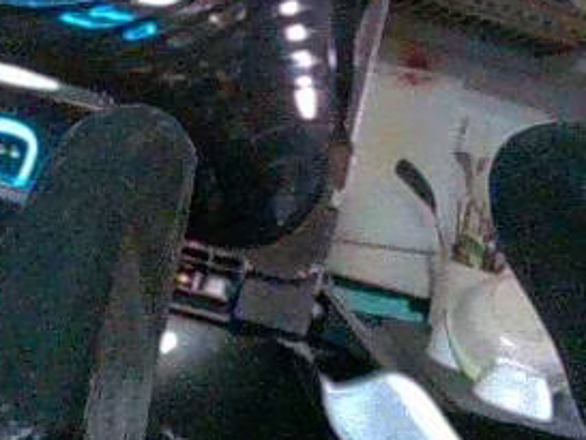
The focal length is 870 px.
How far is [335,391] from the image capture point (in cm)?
42.1

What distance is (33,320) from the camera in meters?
0.065

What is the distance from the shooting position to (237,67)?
51.2 cm

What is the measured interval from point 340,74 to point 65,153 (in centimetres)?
45.5

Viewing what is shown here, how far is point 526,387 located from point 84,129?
2.664 feet

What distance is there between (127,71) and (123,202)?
44.0 cm

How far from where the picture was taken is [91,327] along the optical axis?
6.6 cm

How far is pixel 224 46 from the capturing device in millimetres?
510

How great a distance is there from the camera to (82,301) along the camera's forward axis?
2.63 inches

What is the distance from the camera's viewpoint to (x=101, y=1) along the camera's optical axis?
49.5 centimetres

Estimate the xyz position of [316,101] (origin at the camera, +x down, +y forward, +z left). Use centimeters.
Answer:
(-7.2, 52.5, -1.4)

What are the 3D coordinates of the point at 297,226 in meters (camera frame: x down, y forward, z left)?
(0.003, 0.537, -0.002)

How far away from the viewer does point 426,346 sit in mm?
994

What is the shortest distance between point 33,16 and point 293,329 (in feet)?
0.790

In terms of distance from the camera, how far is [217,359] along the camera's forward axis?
527 millimetres

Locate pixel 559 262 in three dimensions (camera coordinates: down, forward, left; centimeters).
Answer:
(0.4, 9.1, -2.7)

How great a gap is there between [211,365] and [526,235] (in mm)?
442
